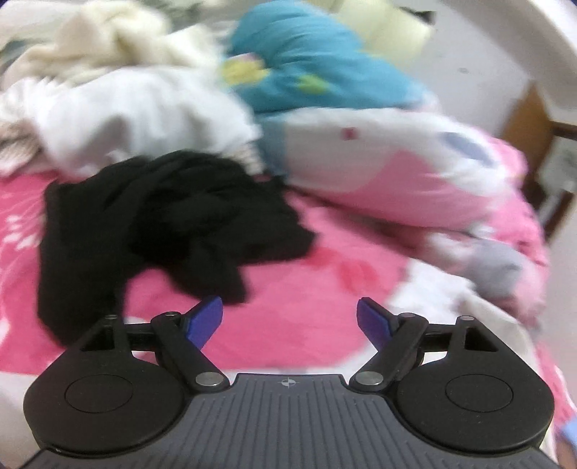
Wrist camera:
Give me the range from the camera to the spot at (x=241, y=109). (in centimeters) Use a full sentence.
Along the camera's viewing axis, the spot at (x=241, y=109) is 31.6 centimeters out.
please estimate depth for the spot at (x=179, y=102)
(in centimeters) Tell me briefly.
The spot at (x=179, y=102) is at a depth of 25.1 centimeters.
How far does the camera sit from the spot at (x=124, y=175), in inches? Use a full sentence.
The spot at (x=124, y=175) lies at roughly 7.3 inches from the camera.
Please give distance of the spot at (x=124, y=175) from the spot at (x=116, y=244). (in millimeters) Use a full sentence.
A straight line from the spot at (x=124, y=175) to the spot at (x=116, y=244) would be 74 millimeters long.
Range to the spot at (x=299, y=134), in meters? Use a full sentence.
In camera coordinates, the spot at (x=299, y=134) has a depth of 0.406 meters.
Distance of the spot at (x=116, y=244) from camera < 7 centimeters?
No.
